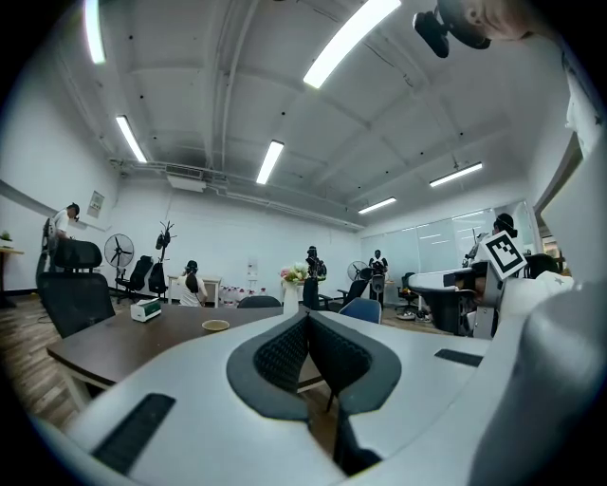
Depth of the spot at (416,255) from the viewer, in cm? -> Maybe 353.2 cm.
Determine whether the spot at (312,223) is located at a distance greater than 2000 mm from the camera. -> Yes.
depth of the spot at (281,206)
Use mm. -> It's about 3706 mm away.
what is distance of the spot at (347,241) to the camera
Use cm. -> Maybe 527.0 cm.
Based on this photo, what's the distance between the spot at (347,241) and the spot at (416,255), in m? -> Around 2.422 m.
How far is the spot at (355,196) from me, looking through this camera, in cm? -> 464.3 cm, roughly.
